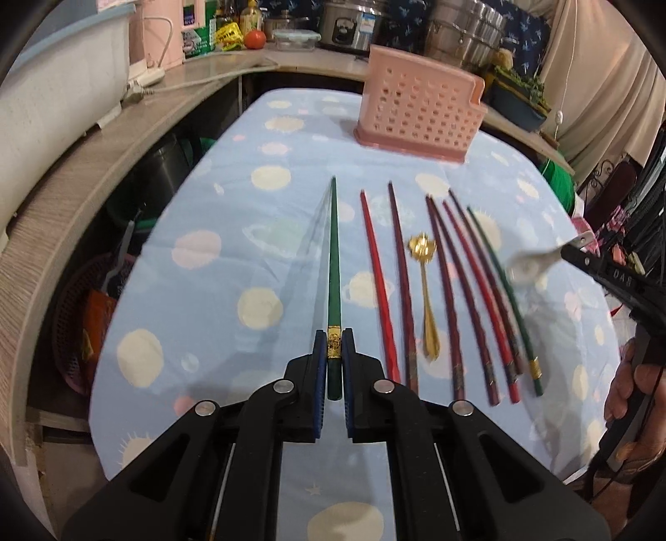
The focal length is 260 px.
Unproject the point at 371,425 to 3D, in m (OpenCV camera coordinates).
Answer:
(0.011, 0.044, 0.062)

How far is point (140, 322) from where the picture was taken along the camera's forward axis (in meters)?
0.161

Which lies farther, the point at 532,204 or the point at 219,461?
the point at 532,204

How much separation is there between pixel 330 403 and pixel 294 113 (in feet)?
1.380

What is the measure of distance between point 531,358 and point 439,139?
31.6 centimetres

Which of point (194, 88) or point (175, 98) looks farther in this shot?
point (194, 88)

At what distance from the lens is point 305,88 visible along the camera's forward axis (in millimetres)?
530

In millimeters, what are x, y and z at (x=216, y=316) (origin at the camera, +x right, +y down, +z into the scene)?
(-89, 35, 178)

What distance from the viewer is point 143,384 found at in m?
0.137

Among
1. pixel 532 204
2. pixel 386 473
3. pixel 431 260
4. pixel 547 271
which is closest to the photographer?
pixel 386 473

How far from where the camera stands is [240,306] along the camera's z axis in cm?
18.6

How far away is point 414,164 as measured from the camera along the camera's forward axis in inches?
12.89

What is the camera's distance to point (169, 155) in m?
0.404

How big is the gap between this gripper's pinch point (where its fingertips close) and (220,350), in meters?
0.091

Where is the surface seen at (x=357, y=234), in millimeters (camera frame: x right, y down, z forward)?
(23, -33, 240)

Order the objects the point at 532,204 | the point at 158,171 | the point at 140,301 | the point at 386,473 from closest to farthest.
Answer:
the point at 386,473 → the point at 140,301 → the point at 532,204 → the point at 158,171

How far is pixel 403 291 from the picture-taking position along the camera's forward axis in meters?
0.211

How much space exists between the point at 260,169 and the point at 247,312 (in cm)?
17.7

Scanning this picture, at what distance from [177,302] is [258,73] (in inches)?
27.21

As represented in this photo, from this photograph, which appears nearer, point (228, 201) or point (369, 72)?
point (228, 201)

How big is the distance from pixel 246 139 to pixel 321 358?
327mm

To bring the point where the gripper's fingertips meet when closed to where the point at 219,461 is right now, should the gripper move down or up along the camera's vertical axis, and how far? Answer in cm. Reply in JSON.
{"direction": "down", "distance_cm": 1.7}

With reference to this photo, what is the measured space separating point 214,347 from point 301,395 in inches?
4.73

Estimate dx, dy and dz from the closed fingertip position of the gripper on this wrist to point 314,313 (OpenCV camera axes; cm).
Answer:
(-1.5, -0.2, 6.1)

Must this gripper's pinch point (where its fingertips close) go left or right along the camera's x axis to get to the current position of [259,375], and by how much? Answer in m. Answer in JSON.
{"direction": "left", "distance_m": 0.051}

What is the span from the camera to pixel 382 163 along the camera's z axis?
1.031ft

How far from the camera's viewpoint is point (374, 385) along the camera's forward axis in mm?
74
